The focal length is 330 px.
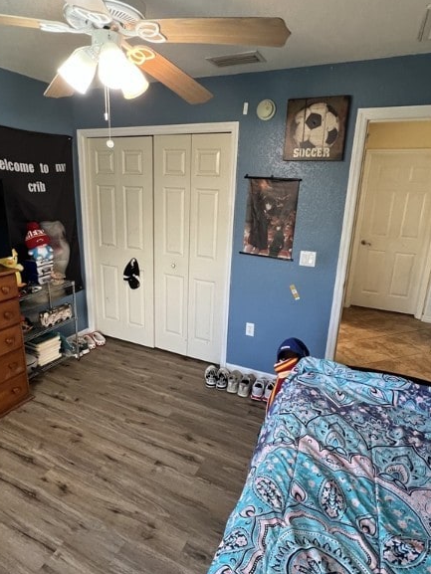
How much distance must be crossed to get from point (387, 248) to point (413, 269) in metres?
0.42

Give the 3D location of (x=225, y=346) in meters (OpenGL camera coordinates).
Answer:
(0.09, -0.53, -3.00)

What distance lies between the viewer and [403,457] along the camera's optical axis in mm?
1250

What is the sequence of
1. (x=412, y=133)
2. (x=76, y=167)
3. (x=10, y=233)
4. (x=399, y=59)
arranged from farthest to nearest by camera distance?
(x=412, y=133) → (x=76, y=167) → (x=10, y=233) → (x=399, y=59)

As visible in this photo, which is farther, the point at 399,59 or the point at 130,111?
the point at 130,111

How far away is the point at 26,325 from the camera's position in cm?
275

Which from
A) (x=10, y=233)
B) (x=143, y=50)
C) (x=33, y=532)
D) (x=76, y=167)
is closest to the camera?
(x=143, y=50)

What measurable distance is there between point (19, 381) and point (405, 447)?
2479 mm

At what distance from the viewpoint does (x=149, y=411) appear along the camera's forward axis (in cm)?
249

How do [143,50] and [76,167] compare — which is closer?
[143,50]

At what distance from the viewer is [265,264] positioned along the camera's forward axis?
8.71ft

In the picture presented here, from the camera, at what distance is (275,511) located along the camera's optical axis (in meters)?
1.02

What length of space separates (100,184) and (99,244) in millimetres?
605

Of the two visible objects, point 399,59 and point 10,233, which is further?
point 10,233

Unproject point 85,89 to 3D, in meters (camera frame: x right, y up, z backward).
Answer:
(-0.52, 0.79, -1.25)

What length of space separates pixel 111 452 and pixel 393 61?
3.03m

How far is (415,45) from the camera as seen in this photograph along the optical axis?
5.98 ft

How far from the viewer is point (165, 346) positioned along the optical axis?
132 inches

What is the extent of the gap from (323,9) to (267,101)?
857 millimetres

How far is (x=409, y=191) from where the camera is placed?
422cm

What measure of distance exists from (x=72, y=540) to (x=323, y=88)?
9.81 feet

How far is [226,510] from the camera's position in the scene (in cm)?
177

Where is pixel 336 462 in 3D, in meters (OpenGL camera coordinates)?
(0.43, -0.62, -1.21)
